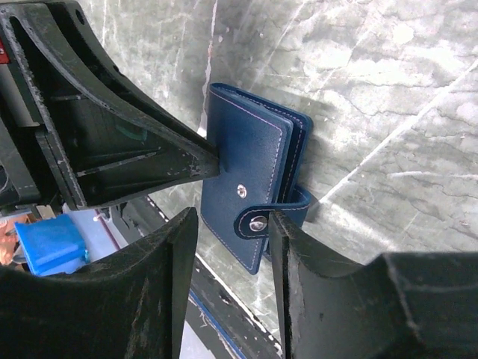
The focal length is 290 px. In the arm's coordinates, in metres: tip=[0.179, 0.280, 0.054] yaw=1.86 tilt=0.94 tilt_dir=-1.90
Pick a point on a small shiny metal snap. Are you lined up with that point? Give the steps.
Small shiny metal snap: at (258, 224)
Where the gripper would land if it went straight down: (243, 208)
Gap right in the picture ≈ 0.006 m
Gap up in the picture ≈ -0.009 m
Picture right, in the arm's axes = (cos(yaw), sin(yaw)) = (cos(1.86), sin(1.86)) = (-0.285, 0.958)
Picture up, in the arm's axes = (-sin(yaw), cos(yaw)) = (-0.958, -0.285)
Move = gap right × picture right + gap up × picture up = 0.006 × (-0.285, 0.958) + (-0.009) × (-0.958, -0.285) = (0.007, 0.008) m
Goal = tip + move = (0.179, 0.280) + (0.007, 0.008) = (0.186, 0.288) m
Distance to move = √(0.007² + 0.008²) = 0.011 m
Lined up (within 0.02 m)? 0.011 < 0.02, so yes
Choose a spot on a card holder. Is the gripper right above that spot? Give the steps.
Card holder: at (259, 136)
Where the gripper would land if it went straight down: (243, 208)
Gap right in the picture ≈ -0.008 m, ignoring height (the point only appears right of the landing spot because of the viewpoint)
Gap up in the picture ≈ 0.034 m
Picture right, in the arm's axes = (cos(yaw), sin(yaw)) = (cos(1.86), sin(1.86)) = (-0.285, 0.958)
Picture up, in the arm's axes = (-sin(yaw), cos(yaw)) = (-0.958, -0.285)
Move = gap right × picture right + gap up × picture up = -0.008 × (-0.285, 0.958) + 0.034 × (-0.958, -0.285) = (-0.030, -0.017) m
Goal = tip + move = (0.179, 0.280) + (-0.030, -0.017) = (0.149, 0.263) m
Distance to move = √((-0.030)² + (-0.017)²) = 0.034 m
Lined up (within 0.02 m)? 0.034 ≥ 0.02, so no
